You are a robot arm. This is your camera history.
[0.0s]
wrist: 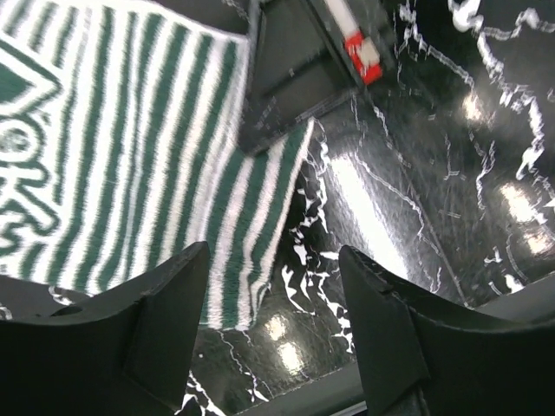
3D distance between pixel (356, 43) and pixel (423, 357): 120 mm.
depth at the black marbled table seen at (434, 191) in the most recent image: 222 mm.
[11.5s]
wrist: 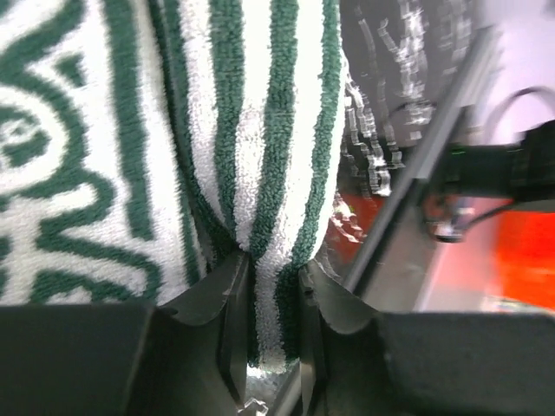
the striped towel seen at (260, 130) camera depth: 109 mm.
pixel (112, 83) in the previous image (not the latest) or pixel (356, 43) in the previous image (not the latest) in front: Pixel (356, 43) in the previous image (not the latest).
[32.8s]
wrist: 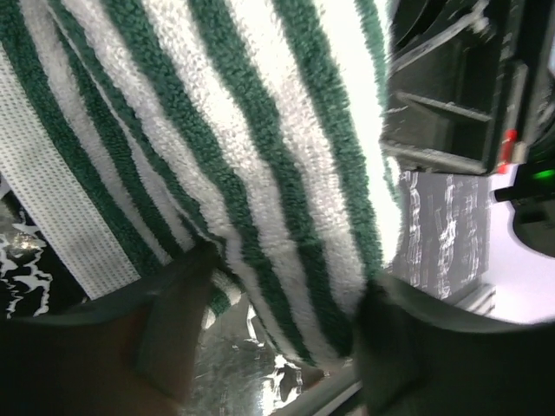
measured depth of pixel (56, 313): 117 mm.
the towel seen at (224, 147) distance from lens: 82 mm.
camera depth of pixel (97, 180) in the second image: 104 mm.
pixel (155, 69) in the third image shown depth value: 73 mm.
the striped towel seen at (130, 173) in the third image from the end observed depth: 219 mm.
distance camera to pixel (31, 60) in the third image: 104 mm.
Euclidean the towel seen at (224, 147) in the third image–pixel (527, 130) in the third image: 140 mm.
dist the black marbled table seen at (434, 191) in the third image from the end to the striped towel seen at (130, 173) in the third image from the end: 199 mm.
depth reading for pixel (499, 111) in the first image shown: 215 mm.
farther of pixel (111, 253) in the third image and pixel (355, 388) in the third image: Pixel (355, 388) in the third image.
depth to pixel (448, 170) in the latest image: 151 mm.
